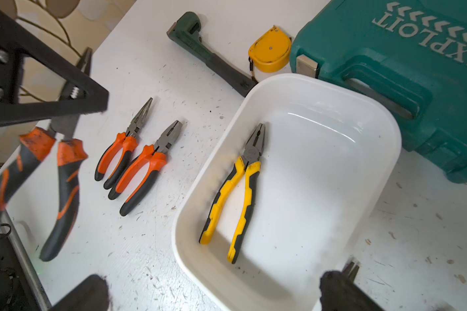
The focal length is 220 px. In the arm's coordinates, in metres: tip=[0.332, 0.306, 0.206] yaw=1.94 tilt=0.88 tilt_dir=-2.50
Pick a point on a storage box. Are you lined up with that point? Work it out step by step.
Storage box: at (381, 146)
Going straight down, the gripper lands at: (258, 268)
Gap right in the image ≈ 0.137 m
Gap up in the image ≈ 0.112 m
Image right, in the arm's axes = (cos(yaw), sin(yaw)) = (cos(1.94), sin(1.94)) = (-0.361, 0.933)
Image up, in the arm's axes = (-sin(yaw), cos(yaw)) = (-0.933, -0.361)
Move = gap right × image right + gap up × image up = 0.137 × (-0.361, 0.933) + 0.112 × (-0.933, -0.361) = (-0.154, 0.087) m
New position = tip + move = (0.332, 0.306) + (-0.154, 0.087) = (0.178, 0.393) m
Length of the move = √((-0.154)² + 0.087²) = 0.177 m
Lined up (within 0.02 m)? 0.177 ≥ 0.02, so no
